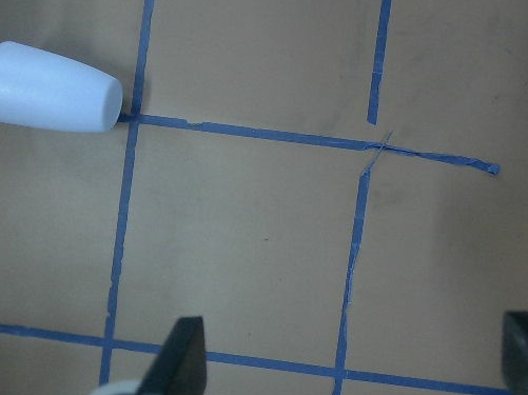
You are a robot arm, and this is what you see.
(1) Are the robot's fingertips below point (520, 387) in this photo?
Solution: no
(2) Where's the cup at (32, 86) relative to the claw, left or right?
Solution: left
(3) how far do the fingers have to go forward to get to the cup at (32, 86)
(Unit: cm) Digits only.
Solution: 28.6
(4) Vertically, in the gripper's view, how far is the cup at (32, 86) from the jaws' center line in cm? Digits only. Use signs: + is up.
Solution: 8.4
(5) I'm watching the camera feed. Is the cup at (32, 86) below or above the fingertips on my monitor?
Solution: above
